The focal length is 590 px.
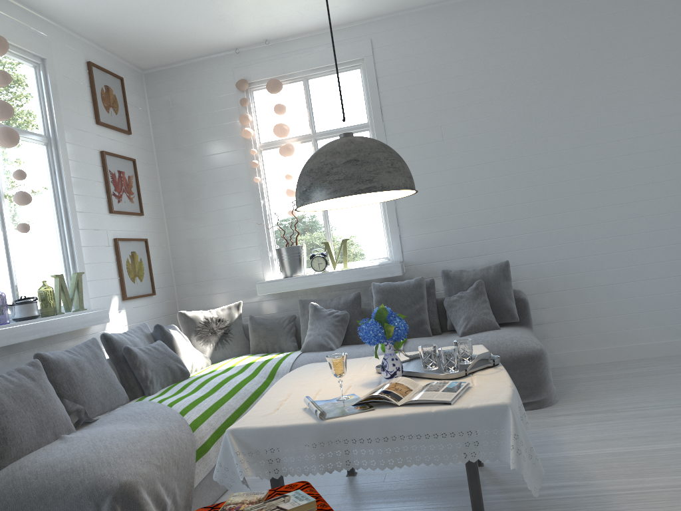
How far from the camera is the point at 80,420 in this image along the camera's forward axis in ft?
12.0

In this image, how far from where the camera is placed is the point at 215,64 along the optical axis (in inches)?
247

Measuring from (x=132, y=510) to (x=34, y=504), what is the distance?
1.59ft

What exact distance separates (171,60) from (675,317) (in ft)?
18.5

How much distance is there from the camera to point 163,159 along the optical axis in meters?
6.43

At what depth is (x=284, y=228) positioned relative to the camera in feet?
20.6

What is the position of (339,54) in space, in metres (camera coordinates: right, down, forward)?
(-0.01, -2.15, 6.01)

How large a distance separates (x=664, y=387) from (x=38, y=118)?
535cm

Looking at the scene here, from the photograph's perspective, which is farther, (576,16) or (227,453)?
(576,16)

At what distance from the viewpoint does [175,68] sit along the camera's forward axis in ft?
20.9

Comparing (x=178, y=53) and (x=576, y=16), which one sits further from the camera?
(x=178, y=53)

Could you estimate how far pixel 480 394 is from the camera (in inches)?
91.9

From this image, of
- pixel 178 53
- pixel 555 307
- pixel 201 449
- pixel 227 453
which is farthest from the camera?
pixel 178 53

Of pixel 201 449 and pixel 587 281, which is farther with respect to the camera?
pixel 587 281

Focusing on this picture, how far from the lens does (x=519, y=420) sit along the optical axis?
2108mm

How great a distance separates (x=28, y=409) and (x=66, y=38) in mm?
3455

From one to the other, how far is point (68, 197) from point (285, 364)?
2.27 m

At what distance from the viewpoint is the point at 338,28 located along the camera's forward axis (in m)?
5.99

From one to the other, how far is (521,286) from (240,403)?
304 cm

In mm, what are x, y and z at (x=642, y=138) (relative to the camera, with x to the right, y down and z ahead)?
(2812, -1194, 5497)

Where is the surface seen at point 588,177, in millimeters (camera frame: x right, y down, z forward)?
(2360, -844, 5602)

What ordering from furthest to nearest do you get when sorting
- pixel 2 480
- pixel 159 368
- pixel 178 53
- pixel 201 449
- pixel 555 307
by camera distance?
1. pixel 178 53
2. pixel 555 307
3. pixel 159 368
4. pixel 201 449
5. pixel 2 480

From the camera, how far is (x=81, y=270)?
490 cm
